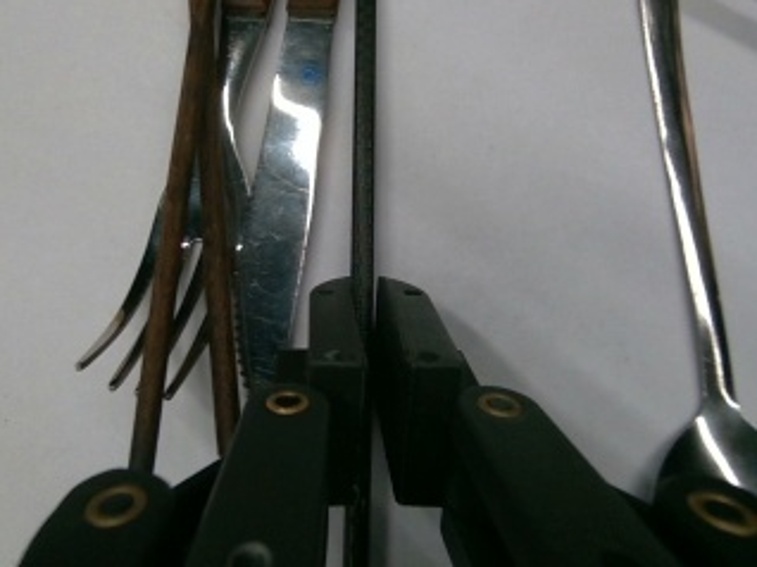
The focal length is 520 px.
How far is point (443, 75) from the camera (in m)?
0.13
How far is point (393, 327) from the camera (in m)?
0.08
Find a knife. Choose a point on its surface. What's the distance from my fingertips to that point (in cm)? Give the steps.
Where the fingertips would meet: pixel (352, 311), depth ≈ 11.2 cm
Knife: pixel (279, 208), depth ≈ 12.1 cm
Forward = object depth - fingertip depth = 12.1 - 11.2 = 0.9 cm
Right of the fingertips ≈ -1.6 cm
Down from the fingertips ≈ -2.4 cm
Distance = sqrt(forward^2 + right^2 + down^2) = sqrt(0.9^2 + (-1.6)^2 + (-2.4)^2) = 3.0 cm
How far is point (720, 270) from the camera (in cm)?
11.1
